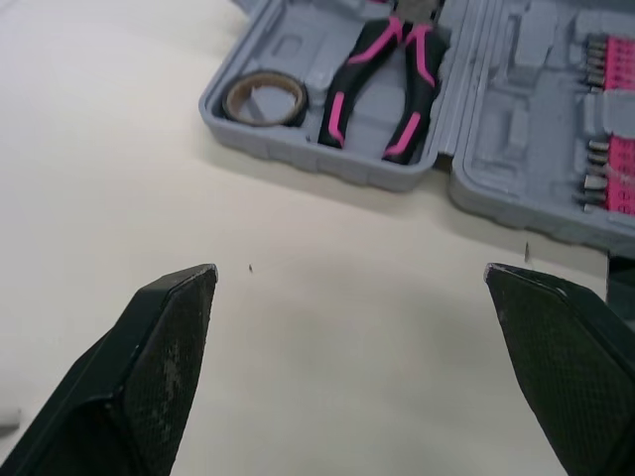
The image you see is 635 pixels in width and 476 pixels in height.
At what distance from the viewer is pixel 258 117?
8.05 inches

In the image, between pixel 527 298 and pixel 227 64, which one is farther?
pixel 227 64

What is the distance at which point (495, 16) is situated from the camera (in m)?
0.227

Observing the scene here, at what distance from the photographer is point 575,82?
0.218 meters

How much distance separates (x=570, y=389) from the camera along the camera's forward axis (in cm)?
6.9

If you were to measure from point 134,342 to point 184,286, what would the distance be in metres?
0.019

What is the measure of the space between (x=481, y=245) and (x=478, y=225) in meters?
0.011

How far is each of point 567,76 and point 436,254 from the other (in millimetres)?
140

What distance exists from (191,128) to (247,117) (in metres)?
0.032

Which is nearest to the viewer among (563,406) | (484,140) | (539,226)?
(563,406)

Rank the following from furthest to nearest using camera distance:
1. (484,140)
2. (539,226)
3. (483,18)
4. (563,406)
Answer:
(483,18) → (484,140) → (539,226) → (563,406)

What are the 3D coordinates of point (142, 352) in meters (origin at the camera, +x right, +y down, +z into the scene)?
(-0.027, 0.017, 0.060)

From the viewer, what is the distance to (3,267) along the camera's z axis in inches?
6.79

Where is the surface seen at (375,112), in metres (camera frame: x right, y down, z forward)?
(0.030, -0.070, 0.210)

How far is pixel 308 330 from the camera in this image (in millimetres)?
160

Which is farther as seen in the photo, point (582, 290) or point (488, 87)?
point (488, 87)

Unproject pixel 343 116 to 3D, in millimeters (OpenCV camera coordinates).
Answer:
(12, -63, 196)

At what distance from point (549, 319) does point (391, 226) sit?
0.365ft

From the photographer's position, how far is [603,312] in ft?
0.221

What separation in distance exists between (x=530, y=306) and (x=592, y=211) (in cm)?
12.4

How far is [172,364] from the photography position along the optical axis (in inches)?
2.77

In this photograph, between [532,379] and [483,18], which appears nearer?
[532,379]

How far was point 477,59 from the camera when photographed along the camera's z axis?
0.210m
